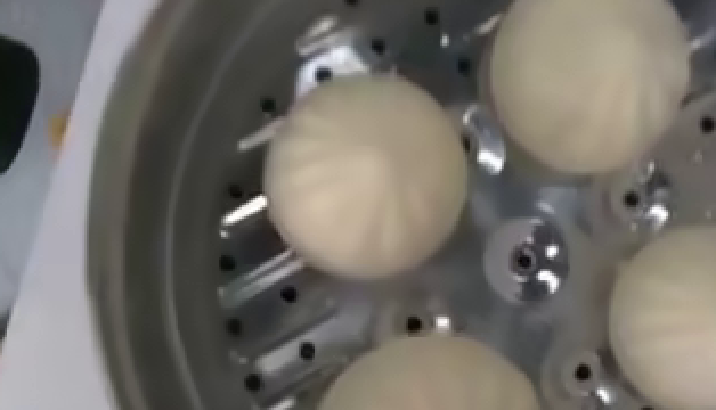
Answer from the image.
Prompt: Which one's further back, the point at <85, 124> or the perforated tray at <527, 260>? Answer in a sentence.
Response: Comparing the perforated tray at <527, 260> and the point at <85, 124>, the more distant object is the point at <85, 124>.

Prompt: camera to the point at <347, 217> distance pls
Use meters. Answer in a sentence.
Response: The distance from the camera to the point at <347, 217> is 0.256 m.

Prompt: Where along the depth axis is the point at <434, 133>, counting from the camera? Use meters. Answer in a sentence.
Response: The photo places the point at <434, 133> at a depth of 0.263 m.

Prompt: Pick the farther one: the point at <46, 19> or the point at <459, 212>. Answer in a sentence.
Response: From the camera's viewpoint, the farther of the point at <46, 19> and the point at <459, 212> is the point at <46, 19>.

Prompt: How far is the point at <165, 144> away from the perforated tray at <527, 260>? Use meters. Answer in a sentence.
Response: The estimated distance from the perforated tray at <527, 260> to the point at <165, 144> is 0.143 m.

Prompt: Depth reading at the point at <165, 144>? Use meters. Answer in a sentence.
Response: Seen from the camera, the point at <165, 144> lies at a depth of 0.272 m.

